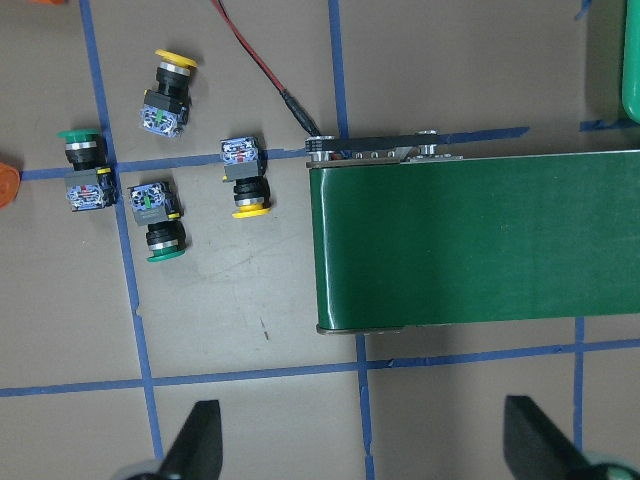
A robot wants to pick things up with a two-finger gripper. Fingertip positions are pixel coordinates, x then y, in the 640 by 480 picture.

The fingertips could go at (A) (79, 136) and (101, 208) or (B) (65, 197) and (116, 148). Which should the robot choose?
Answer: B

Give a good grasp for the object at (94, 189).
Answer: [[65, 171], [122, 169]]

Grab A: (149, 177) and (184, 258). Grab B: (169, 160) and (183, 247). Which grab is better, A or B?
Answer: A

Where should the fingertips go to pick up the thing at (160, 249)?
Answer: [[158, 176], [168, 262]]

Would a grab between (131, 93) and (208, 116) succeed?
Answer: Yes

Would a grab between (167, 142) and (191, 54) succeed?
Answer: Yes

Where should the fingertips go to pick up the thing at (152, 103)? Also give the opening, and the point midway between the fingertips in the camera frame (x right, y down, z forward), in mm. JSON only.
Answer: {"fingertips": [[132, 83], [211, 107]], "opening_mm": 81, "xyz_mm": [-149, -144, 458]}

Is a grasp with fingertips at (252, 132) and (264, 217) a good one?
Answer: Yes

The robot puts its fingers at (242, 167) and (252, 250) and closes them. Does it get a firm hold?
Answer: No

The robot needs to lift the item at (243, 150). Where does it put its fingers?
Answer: [[218, 181], [274, 171]]

